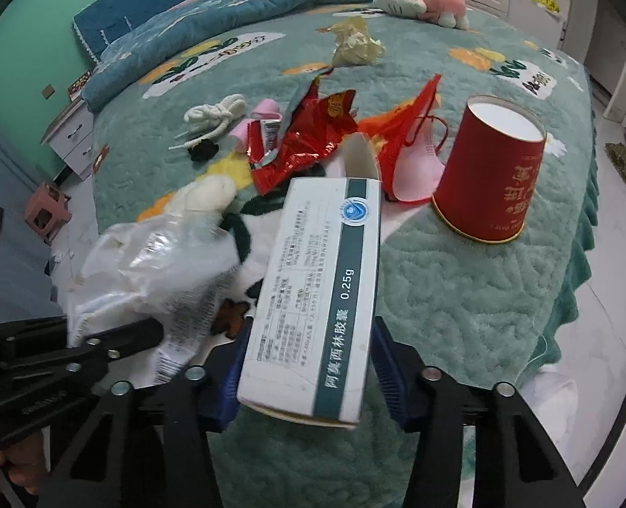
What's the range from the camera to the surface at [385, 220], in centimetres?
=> Approx. 17.3 centimetres
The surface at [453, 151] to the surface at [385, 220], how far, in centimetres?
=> Approx. 6.6 centimetres
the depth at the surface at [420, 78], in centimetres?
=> Approx. 26.5 centimetres
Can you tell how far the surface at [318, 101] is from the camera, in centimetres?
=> Approx. 18.2 centimetres
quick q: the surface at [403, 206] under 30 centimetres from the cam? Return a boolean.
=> True
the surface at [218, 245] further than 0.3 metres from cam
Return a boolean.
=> False
